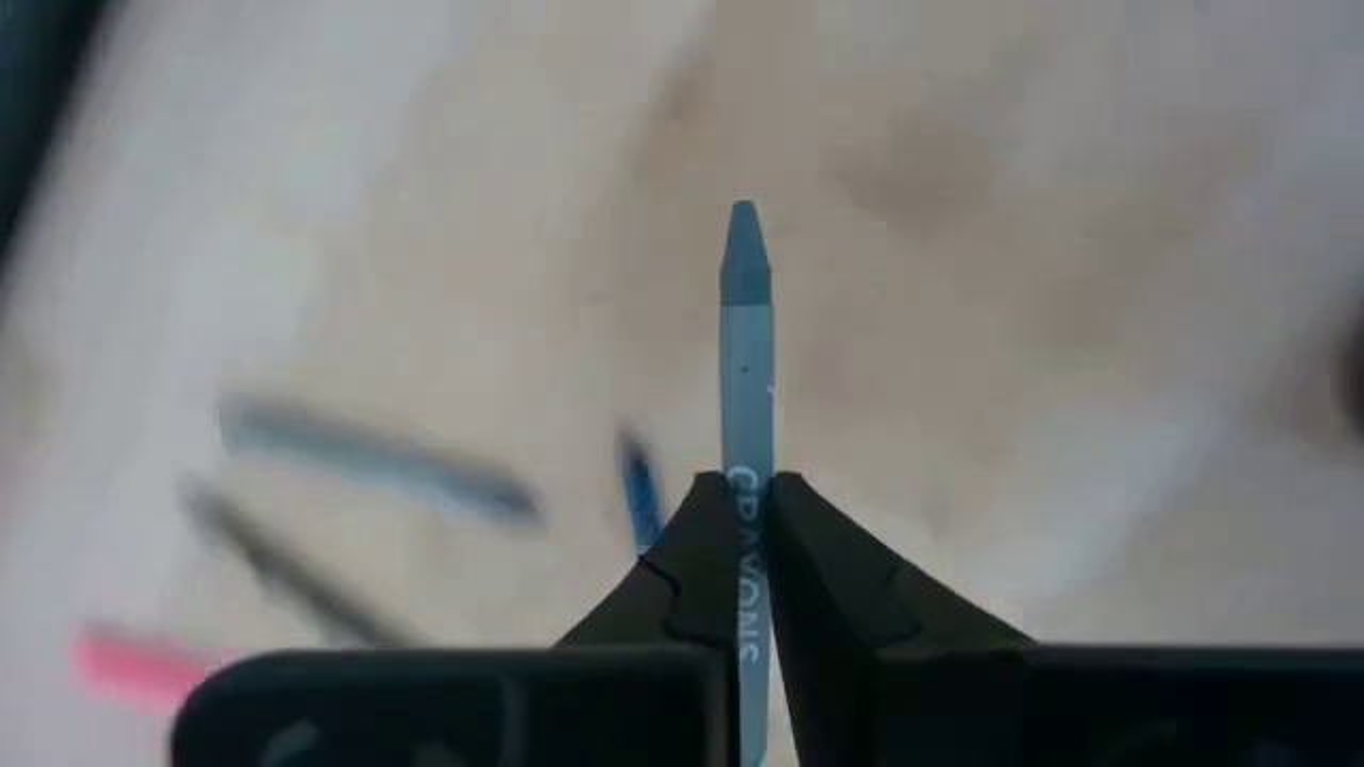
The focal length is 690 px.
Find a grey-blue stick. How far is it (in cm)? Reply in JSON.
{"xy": [267, 427], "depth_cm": 18.6}
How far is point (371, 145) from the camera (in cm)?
16.5
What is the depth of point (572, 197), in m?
0.17
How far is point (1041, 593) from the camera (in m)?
0.21
